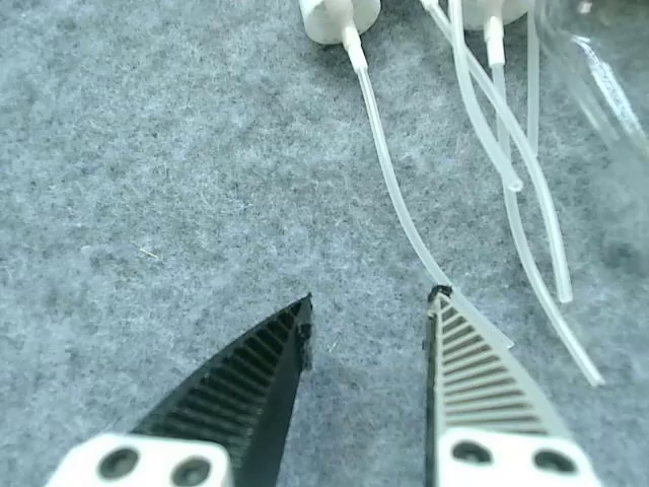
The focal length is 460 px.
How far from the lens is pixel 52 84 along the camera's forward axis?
0.16 meters

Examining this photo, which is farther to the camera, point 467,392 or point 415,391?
point 415,391

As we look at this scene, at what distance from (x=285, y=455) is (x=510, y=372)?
0.245ft

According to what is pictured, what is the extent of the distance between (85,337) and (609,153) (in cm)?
16.8

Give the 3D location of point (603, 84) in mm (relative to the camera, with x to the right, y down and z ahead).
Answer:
(81, -46, 133)

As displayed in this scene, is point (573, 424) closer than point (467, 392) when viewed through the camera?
No

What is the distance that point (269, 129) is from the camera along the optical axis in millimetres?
146

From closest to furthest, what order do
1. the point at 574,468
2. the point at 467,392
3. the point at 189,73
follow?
the point at 574,468 → the point at 467,392 → the point at 189,73

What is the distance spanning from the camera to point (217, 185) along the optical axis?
0.481 feet

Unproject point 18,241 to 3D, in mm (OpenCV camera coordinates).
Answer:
(-103, 0, 155)

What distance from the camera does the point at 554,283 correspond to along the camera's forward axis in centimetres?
13.0

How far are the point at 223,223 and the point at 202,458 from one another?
0.274 feet

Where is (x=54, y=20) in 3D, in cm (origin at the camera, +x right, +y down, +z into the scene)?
(-9.6, -7.9, 16.2)

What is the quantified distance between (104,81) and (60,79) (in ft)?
0.06

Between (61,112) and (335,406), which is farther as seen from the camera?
(61,112)

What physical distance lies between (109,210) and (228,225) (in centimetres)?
4.1

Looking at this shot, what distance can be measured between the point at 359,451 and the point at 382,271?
0.05 metres

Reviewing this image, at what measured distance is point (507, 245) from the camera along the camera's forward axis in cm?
13.2

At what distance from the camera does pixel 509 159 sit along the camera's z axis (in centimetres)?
13.5

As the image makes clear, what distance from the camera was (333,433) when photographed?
0.438 ft

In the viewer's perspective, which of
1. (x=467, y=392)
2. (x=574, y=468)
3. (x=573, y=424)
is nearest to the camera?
(x=574, y=468)

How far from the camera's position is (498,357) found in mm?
97

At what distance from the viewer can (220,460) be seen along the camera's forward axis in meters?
0.07
